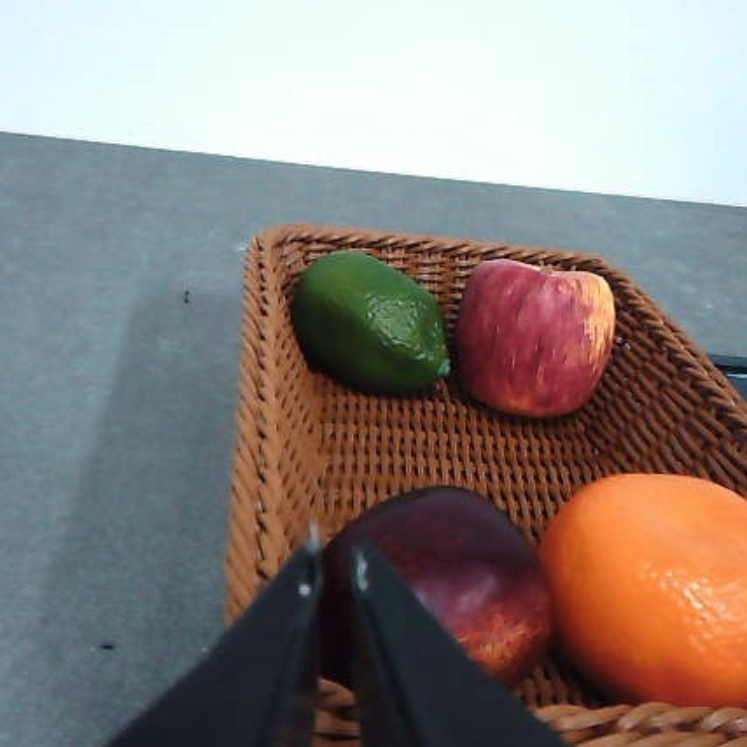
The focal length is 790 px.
Q: distance between the green fruit seen at (370, 326) and the orange fruit seen at (681, 588), in millimetres?
177 mm.
will need to grip the dark red apple seen at (534, 329), how wide is it
Report lengths in millimetres.
67 mm.
What distance is there between the dark red apple seen at (534, 329) and the basket seen at (328, 448), in millimetres?
101 mm.
Is the green fruit seen at (370, 326) more than 40 mm in width?
Yes.
Which would the camera see as farther away: the green fruit seen at (370, 326) or the orange fruit seen at (681, 588)?
The green fruit.
